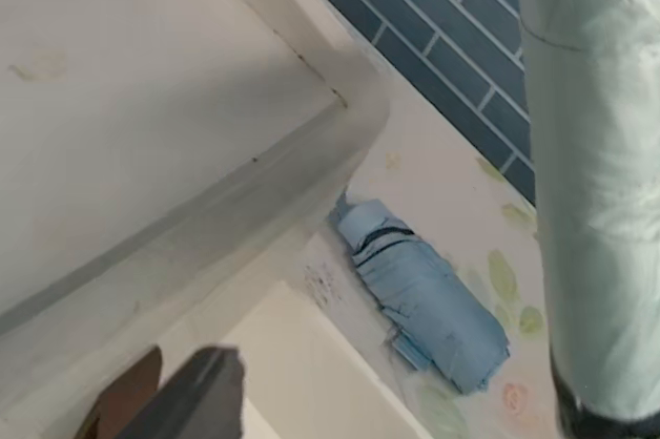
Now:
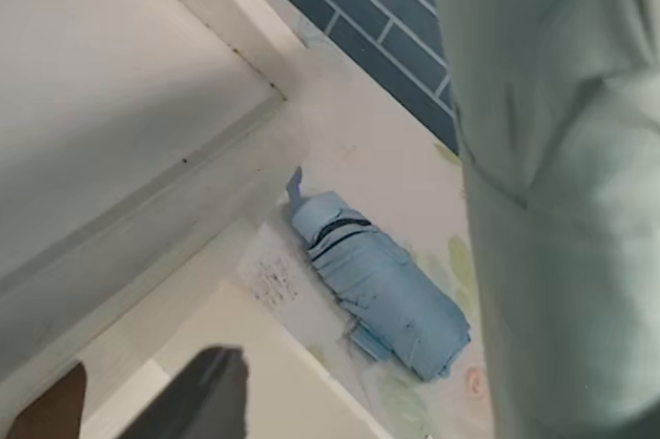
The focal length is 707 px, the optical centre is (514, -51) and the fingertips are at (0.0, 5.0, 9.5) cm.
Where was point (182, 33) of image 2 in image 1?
[251, 37]
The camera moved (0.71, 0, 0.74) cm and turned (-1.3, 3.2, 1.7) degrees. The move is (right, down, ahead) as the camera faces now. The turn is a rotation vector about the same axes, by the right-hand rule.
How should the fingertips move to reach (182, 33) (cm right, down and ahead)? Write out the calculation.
Match in image 1: (251, 37)
Lens distortion: small
Corrected for the turn = (251, 37) rotated by (1.3, -3.2, -1.7) degrees = (208, 31)
Shift in x = 208 - 182 = 26 px
Pixels from centre = 208 - 514 = -306 px
Depth = (focal length × move right - pixels from centre × move ahead) / shift = (707 × 0.71 - (-306) × 0.74) / 26 = (501.97 - (-226.44)) / 26 = 728.41 / 26 = 28.0 cm
Right of the camera ≈ -13.1 cm
Down from the camera ≈ 3.1 cm
Offset = (right, down, depth) - fingertips = (-13.1, 3.1, 28.0) - (0.0, 5.0, 9.5) = (-13.1, -1.9, 18.5) cm
Would the fingertips close on that exact spot? no
